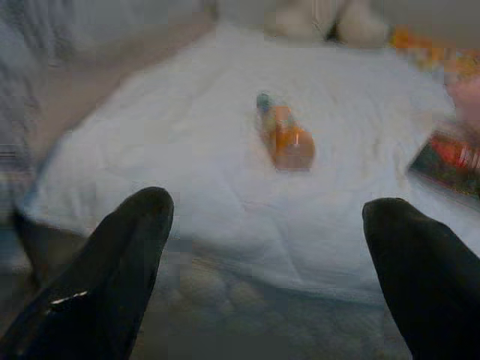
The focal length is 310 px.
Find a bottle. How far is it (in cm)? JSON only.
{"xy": [290, 146], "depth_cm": 40.9}
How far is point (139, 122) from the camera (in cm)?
47.5
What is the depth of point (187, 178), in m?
0.393
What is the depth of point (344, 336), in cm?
41.7
